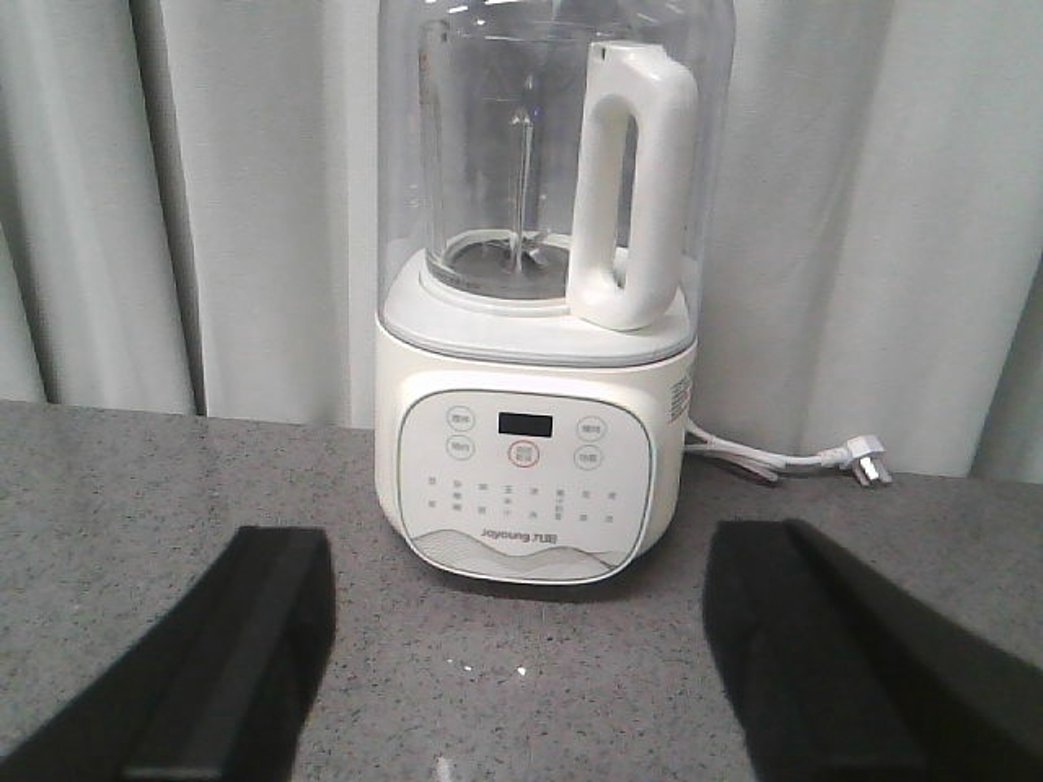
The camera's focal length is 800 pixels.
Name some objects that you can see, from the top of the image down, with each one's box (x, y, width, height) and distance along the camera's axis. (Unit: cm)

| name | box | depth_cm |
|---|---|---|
| white curtain | [0, 0, 1043, 481] | 58.8 |
| white blender | [375, 0, 358, 585] | 46.6 |
| white power plug | [684, 420, 209, 67] | 62.4 |

